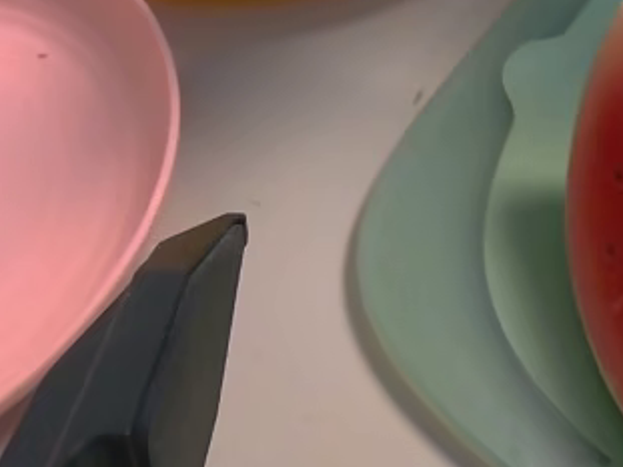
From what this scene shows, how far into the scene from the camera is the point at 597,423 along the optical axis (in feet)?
0.58

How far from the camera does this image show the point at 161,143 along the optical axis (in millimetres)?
221

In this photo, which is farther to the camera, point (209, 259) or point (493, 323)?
point (493, 323)

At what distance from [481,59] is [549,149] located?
0.139 ft

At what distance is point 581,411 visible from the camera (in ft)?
0.59

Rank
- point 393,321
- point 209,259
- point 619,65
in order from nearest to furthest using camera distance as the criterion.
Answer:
point 209,259
point 619,65
point 393,321

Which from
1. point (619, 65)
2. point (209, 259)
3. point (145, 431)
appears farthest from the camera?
point (619, 65)

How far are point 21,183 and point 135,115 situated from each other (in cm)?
3.8

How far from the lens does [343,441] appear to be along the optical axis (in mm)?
189

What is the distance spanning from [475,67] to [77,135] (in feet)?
0.41

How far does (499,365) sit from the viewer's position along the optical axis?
0.19 m

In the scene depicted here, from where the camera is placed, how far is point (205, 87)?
0.841 ft

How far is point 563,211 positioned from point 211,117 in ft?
0.36

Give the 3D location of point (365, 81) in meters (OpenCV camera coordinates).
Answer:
(0.017, -0.048, 0.248)

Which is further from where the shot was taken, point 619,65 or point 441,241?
point 441,241

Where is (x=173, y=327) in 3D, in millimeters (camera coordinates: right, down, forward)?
(-16, 11, 96)

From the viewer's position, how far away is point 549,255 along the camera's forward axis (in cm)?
20.3

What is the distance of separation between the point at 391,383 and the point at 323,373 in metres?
0.02

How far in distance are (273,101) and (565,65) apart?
0.301 ft

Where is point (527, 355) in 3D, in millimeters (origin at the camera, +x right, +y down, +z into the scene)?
(53, 30, 189)

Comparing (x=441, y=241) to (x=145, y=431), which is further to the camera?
(x=441, y=241)

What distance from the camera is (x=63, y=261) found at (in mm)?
225

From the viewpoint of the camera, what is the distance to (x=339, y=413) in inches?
7.60
